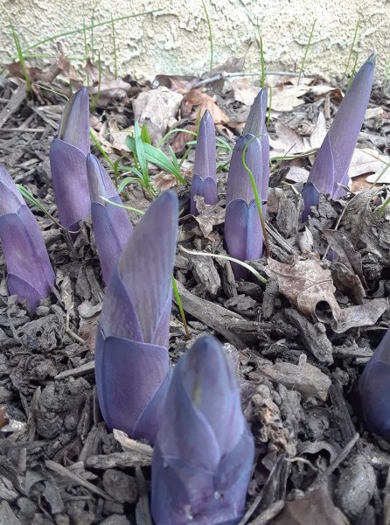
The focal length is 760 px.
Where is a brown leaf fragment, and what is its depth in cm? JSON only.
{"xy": [320, 295], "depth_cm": 33.5}
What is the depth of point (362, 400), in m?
0.303
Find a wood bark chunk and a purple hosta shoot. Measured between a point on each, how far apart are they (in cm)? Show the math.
Wood bark chunk: at (219, 318), depth ~ 34.4 cm
Purple hosta shoot: at (139, 325), depth ~ 26.4 cm
Offset across the image ~ 3.1 cm
Depth offset = 34.4 - 26.4 = 8.0 cm
Straight-line distance = sqrt(offset across the image**2 + depth offset**2) = sqrt(3.1**2 + 8.0**2) = 8.6 cm
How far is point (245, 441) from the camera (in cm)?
24.7
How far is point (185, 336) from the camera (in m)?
0.340
